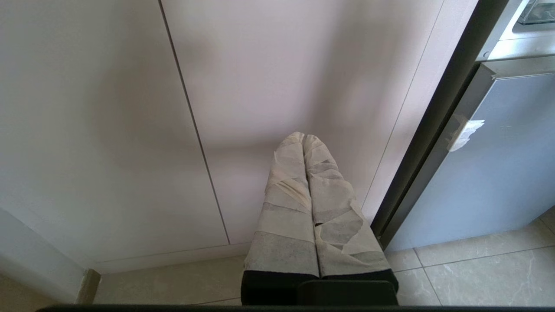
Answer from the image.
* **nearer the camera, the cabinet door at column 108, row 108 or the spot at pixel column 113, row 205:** the cabinet door at column 108, row 108
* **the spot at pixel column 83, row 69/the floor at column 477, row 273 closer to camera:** the spot at pixel column 83, row 69
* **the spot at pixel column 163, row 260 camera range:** 40.1 inches
